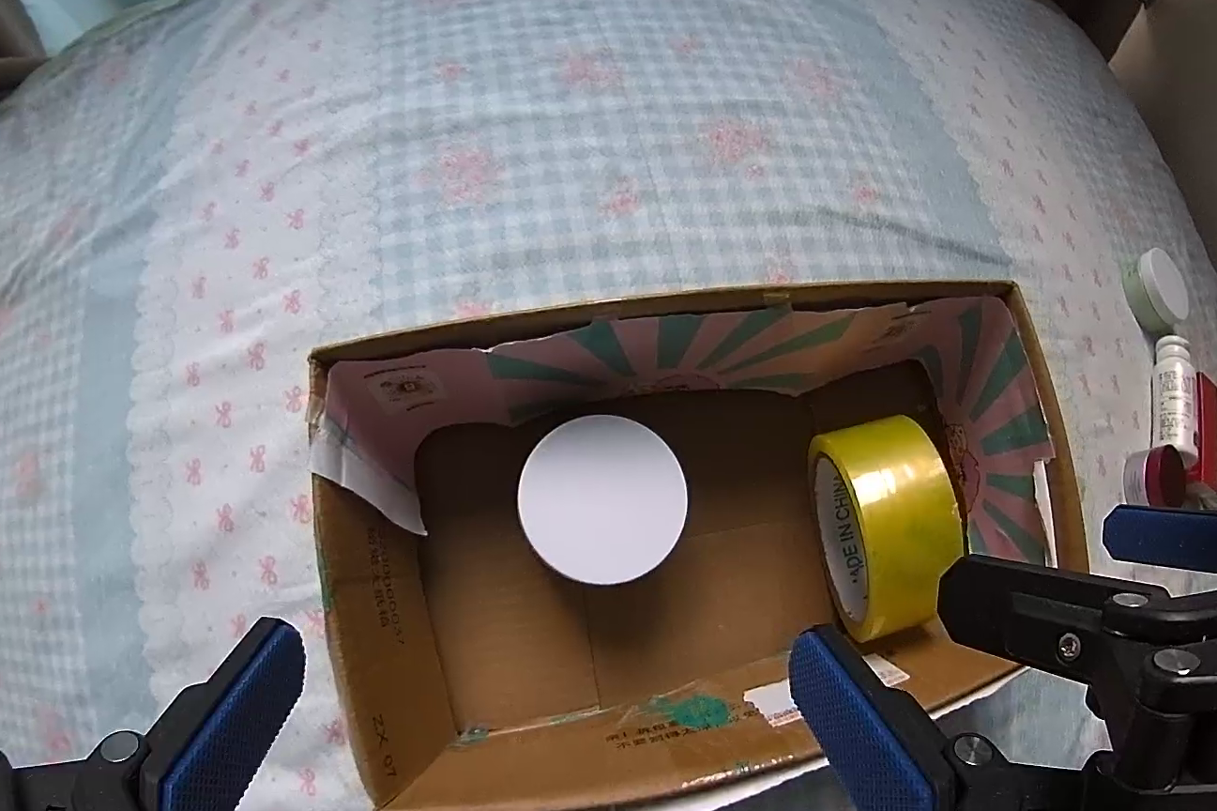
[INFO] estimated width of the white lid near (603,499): 6.8 cm
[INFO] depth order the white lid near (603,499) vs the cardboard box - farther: the cardboard box
